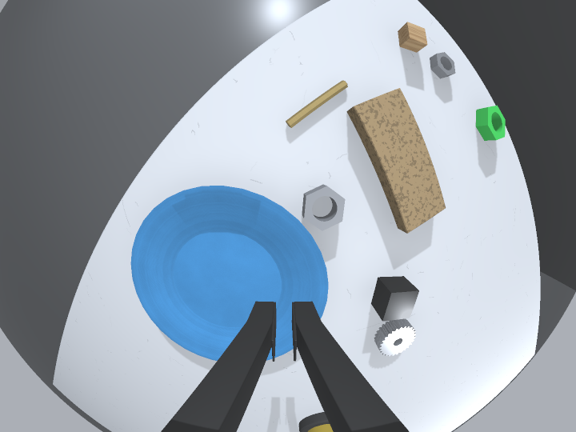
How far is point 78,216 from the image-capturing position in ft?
2.534

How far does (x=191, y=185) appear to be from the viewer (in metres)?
0.187

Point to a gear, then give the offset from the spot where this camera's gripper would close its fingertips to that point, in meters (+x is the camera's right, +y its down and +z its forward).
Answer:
(393, 334), offset (0.120, 0.083, 0.102)

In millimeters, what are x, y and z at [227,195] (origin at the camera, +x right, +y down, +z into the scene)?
(-47, -16, 172)

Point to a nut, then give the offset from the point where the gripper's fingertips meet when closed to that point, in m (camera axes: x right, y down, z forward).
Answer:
(334,213), offset (0.040, -0.052, 0.076)

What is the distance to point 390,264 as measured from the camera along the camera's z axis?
0.698 feet

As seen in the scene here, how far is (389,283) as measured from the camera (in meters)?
0.201

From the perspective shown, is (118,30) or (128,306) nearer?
(128,306)

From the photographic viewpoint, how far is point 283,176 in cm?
18.9

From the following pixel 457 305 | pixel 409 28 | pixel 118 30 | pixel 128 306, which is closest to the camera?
pixel 409 28

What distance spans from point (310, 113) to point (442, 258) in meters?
0.213

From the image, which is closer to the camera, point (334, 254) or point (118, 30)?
point (334, 254)

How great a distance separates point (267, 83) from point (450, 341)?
42.0 centimetres

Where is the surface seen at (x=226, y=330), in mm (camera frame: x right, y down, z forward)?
(-65, 123, 215)

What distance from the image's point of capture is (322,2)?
0.634m

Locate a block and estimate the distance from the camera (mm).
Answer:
(394, 298), 184 mm

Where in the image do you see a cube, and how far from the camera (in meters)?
(412, 37), 0.144 meters

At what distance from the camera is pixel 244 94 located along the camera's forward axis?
0.566 feet

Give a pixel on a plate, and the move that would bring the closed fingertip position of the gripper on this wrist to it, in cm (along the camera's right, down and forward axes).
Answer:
[224,266], offset (-5.7, -0.3, 9.0)

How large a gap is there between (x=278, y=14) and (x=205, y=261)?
94.9 centimetres

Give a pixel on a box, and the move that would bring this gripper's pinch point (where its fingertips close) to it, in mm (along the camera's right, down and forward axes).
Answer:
(399, 158), offset (96, -98, 60)

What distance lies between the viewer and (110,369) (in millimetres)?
240

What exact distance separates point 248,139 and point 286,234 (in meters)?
0.085
